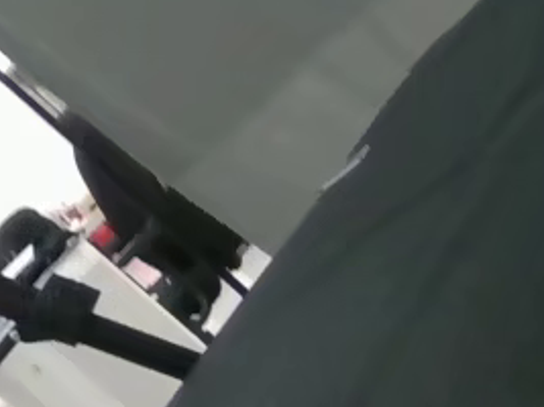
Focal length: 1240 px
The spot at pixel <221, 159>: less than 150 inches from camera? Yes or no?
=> Yes
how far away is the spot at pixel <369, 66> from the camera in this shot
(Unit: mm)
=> Around 1694 millimeters
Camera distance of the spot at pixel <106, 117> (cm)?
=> Around 200.1 centimeters
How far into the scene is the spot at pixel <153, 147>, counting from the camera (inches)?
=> Around 79.3 inches
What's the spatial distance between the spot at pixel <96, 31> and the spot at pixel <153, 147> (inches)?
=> Around 9.4 inches
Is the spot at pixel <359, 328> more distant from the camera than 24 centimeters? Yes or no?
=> Yes
